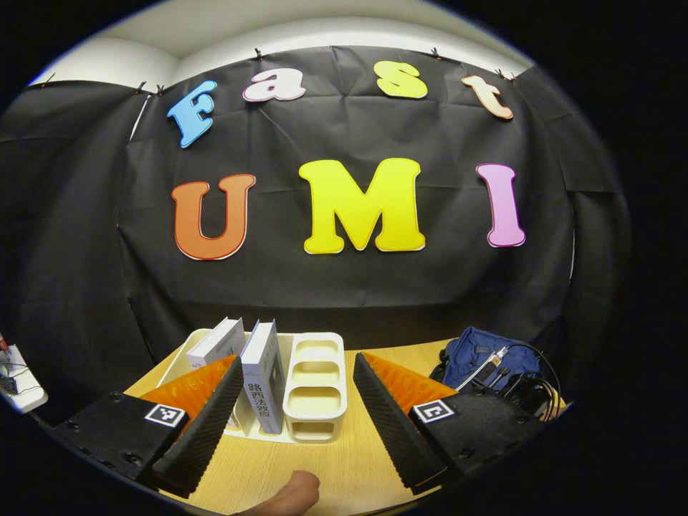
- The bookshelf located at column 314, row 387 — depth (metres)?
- 0.291 metres
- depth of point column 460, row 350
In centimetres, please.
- 46.2 centimetres
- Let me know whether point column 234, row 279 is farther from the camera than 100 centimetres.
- No
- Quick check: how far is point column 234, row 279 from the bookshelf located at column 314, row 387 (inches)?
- 16.5 inches
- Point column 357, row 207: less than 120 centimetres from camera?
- Yes
